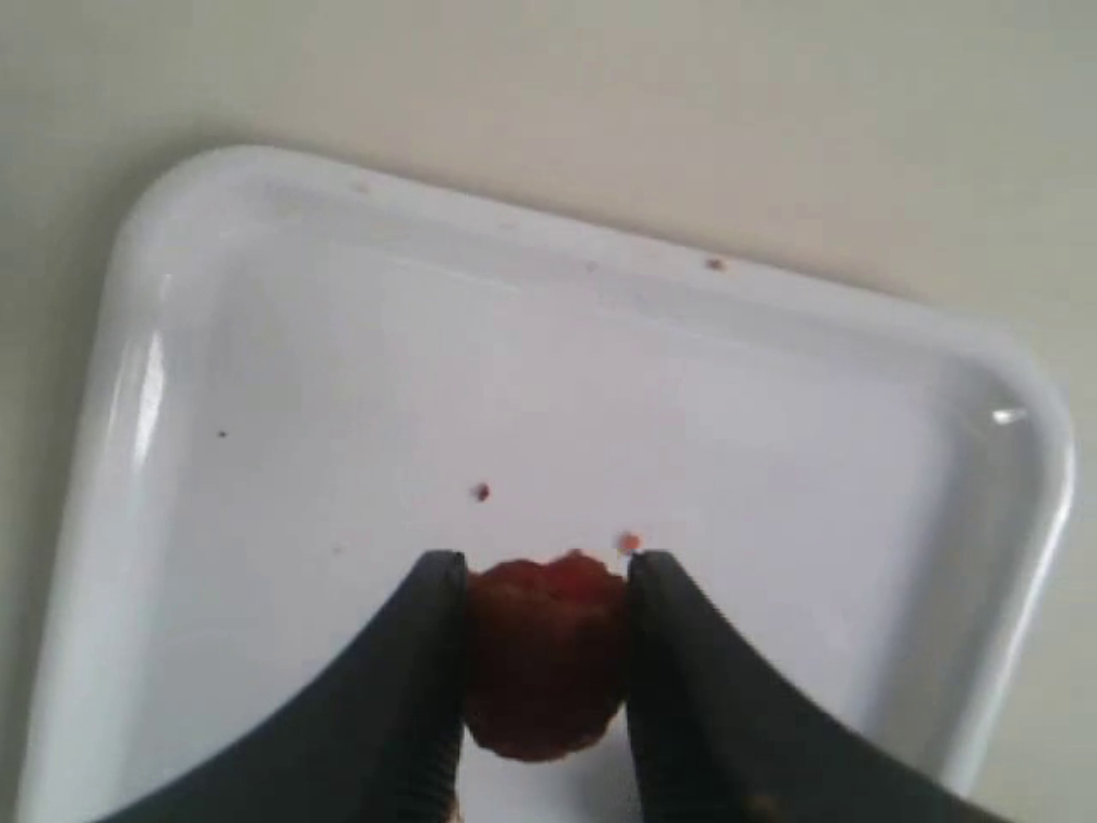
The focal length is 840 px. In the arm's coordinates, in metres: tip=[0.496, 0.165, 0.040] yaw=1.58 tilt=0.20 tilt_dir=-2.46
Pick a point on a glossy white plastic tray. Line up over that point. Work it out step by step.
Glossy white plastic tray: pixel (336, 347)
Spot straight below the gripper: (542, 602)
Offset right in the image ≈ -0.053 m
Offset up in the image ≈ 0.024 m
Image right, in the arm's axes = (cos(yaw), sin(yaw)) = (cos(1.58), sin(1.58)) = (-0.009, 1.000)
Image up, in the arm's axes = (-sin(yaw), cos(yaw)) = (-1.000, -0.009)
Move = offset right · image right + offset up · image up = -0.053 · (-0.009, 1.000) + 0.024 · (-1.000, -0.009) = (-0.024, -0.053) m
Target = tip + move = (0.496, 0.165) + (-0.024, -0.053) = (0.472, 0.112) m
Distance to move = √((-0.024)² + (-0.053)²) = 0.058 m
Lined up to begin with (within 0.02 m)? 0.058 ≥ 0.02, so no
